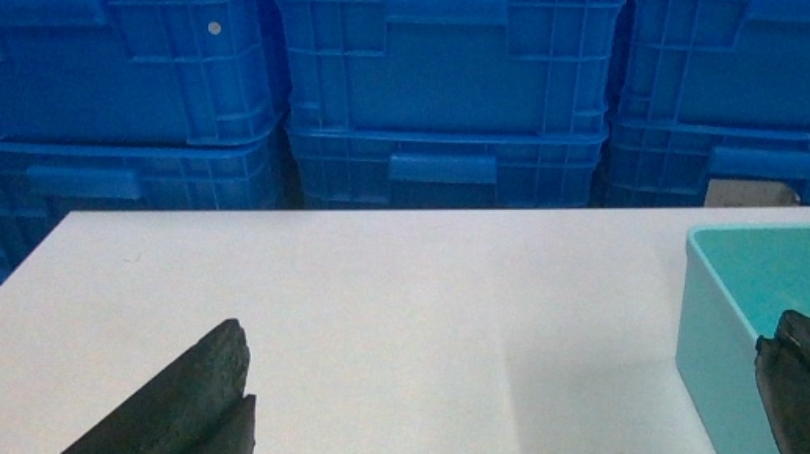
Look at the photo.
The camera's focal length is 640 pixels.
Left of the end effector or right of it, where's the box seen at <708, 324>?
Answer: Right for the box seen at <708, 324>.
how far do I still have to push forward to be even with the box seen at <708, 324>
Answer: I'd say 7.5 in.
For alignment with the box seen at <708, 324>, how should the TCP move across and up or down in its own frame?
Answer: Go 5.3 in to the right and 7.0 in down.
